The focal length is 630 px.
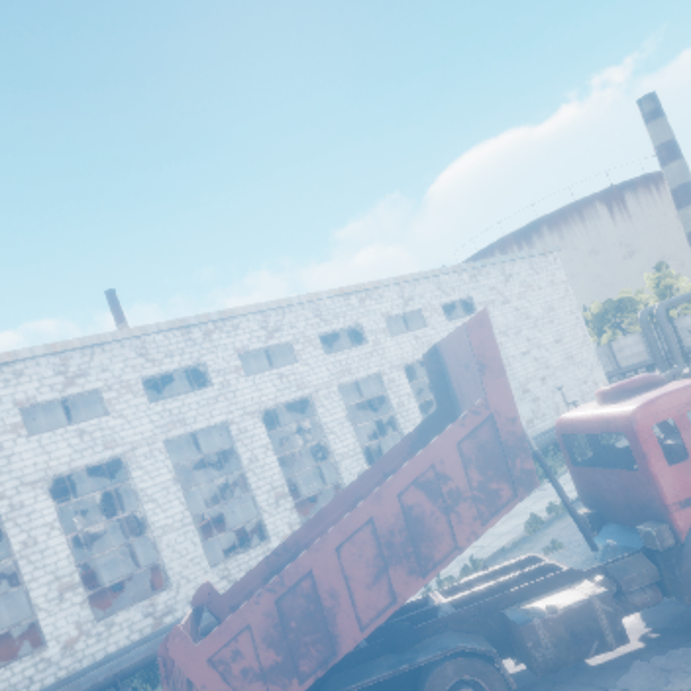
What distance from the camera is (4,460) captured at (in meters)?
19.3

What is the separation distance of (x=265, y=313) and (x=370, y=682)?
20790mm

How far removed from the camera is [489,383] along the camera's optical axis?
30.0 ft

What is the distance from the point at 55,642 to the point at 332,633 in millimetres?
14495

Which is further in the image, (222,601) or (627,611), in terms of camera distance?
(222,601)

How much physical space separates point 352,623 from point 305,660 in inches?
33.4

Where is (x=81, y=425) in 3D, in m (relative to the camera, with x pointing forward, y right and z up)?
(21.26, -9.34, -2.87)

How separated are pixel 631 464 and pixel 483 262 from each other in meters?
28.3

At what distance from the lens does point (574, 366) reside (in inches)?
1636

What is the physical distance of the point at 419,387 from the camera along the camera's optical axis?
1674 inches

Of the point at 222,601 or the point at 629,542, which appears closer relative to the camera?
the point at 629,542

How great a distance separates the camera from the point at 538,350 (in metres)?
39.7

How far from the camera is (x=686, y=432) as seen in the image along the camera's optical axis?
936cm

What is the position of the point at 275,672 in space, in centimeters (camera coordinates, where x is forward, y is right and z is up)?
(821, -98, -459)

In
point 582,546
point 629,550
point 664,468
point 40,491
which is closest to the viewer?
point 664,468

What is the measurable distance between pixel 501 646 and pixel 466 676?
99 cm

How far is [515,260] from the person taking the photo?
4119 cm

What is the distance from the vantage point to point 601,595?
8.75 m

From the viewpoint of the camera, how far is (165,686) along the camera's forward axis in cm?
807

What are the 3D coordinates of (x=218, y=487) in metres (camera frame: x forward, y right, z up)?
(68.92, -14.51, -16.44)

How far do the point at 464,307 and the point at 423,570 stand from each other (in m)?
31.2

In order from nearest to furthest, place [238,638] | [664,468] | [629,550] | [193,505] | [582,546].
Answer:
[238,638]
[664,468]
[629,550]
[582,546]
[193,505]

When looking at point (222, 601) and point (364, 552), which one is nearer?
point (364, 552)
